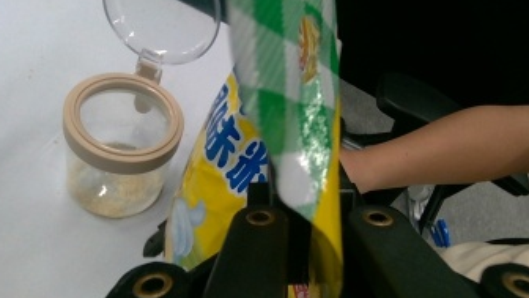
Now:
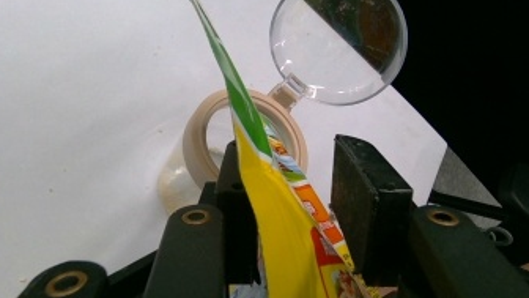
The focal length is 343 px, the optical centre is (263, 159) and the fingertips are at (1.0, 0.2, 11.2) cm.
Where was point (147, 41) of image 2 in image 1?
[17, 68]
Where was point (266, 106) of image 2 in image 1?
[133, 83]
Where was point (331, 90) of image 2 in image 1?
[178, 52]
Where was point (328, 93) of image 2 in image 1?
[178, 53]
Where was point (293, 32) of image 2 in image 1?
[127, 5]
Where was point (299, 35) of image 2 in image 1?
[134, 7]
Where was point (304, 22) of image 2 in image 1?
out of view
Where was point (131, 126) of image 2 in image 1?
[25, 146]
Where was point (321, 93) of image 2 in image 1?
[171, 56]
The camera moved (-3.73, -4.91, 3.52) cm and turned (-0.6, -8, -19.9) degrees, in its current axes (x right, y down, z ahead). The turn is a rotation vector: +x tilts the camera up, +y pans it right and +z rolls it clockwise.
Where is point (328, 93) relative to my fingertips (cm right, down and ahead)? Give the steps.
Same point in image 1: (178, 53)
Lens distortion: small
Corrected for the turn = (178, 53) rotated by (0.6, 8, 19.9) degrees = (267, 37)
Parallax in x = 267 - 328 = -61 px
Pixels from centre = 267 - 263 = 4 px
Depth = (focal length * move right - pixels from centre * move ahead) / parallax = (343 * (-3.73) - 4 * 3.52) / (-61) = (-1279.39 - 14.08) / (-61) = -1293.47 / (-61) = 21.2 cm
Right of the camera = (x - centre x) * depth / focal length = (328 - 263) * 21.2 / 343 = 4.0 cm
Down from the camera = (y - centre y) * depth / focal length = (93 - 159) * 21.2 / 343 = -4.1 cm
Offset = (right, down, depth) - fingertips = (4.0, -4.1, 21.2) - (1.0, 0.2, 11.2) = (3.0, -4.3, 10.0) cm
If I closed now, would that point be between the fingertips? no
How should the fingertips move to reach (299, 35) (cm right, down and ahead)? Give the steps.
Same point in image 1: (134, 7)
Lens distortion: small
Corrected for the turn = (134, 7) rotated by (0.6, 8, 19.9) degrees = (242, -19)
Parallax in x = 242 - 299 = -57 px
Pixels from centre = 242 - 263 = -21 px
Depth = (focal length * move right - pixels from centre * move ahead) / parallax = (343 * (-3.73) - (-21) * 3.52) / (-57) = (-1279.39 - (-73.92)) / (-57) = -1205.47 / (-57) = 21.1 cm
Right of the camera = (x - centre x) * depth / focal length = (299 - 263) * 21.1 / 343 = 2.2 cm
Down from the camera = (y - centre y) * depth / focal length = (35 - 159) * 21.1 / 343 = -7.6 cm
Offset = (right, down, depth) - fingertips = (2.2, -7.6, 21.1) - (1.0, 0.2, 11.2) = (1.2, -7.8, 9.9) cm
If I closed now, would that point be between the fingertips? no
